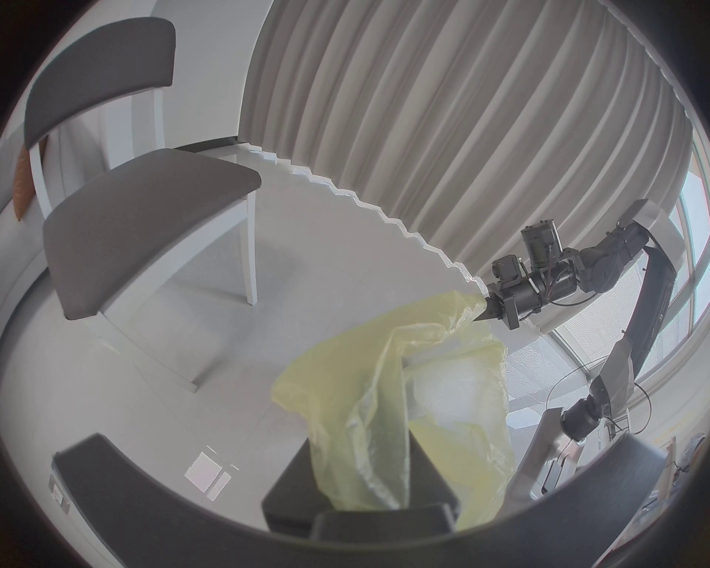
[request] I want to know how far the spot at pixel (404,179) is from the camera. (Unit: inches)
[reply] The depth is 46 in.
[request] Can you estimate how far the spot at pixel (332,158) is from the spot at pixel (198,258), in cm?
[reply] About 119 cm apart.
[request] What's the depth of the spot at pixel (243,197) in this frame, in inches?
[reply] Roughly 13 in from the viewpoint.
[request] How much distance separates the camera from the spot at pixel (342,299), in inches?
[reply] Estimated at 31 in.
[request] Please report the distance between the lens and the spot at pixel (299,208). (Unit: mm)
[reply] 1082 mm or so.
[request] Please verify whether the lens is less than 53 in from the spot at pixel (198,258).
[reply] Yes.
